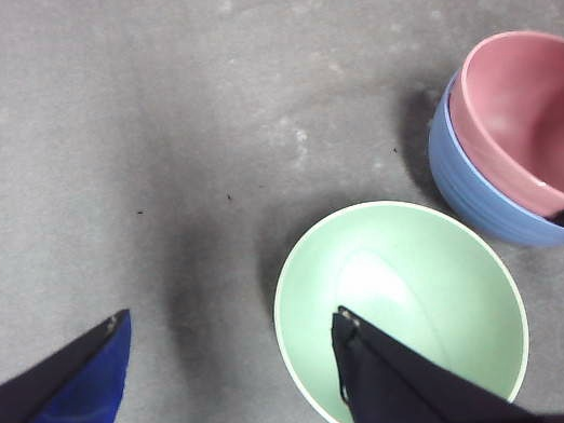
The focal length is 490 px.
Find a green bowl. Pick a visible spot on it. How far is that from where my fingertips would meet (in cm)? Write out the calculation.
Where the fingertips would meet: at (232, 324), depth ~ 13.3 cm
Green bowl: at (399, 262), depth ~ 35.5 cm
Forward = object depth - fingertip depth = 35.5 - 13.3 = 22.2 cm
Right of the fingertips ~ 12.0 cm
Down from the fingertips ~ 0.0 cm
Straight-line distance = sqrt(forward**2 + right**2 + down**2) = sqrt(22.2**2 + 12.0**2 + 0.0**2) = 25.2 cm
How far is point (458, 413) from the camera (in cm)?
7.9
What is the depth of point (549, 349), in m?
0.36
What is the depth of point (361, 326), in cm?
11.6
